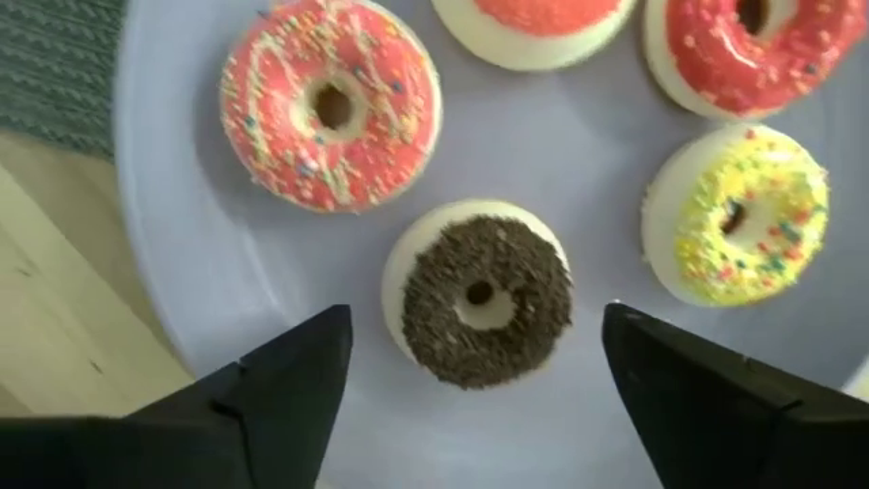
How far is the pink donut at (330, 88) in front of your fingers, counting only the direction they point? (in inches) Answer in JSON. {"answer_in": 0.7}
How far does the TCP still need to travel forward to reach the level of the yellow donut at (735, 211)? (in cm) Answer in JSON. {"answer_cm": 1.8}
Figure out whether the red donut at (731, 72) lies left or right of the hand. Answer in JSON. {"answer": "right"}
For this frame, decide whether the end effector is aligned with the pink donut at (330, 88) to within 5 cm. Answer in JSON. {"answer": false}
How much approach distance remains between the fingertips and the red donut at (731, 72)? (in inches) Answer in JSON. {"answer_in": 0.5}
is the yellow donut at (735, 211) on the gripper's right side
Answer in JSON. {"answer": true}
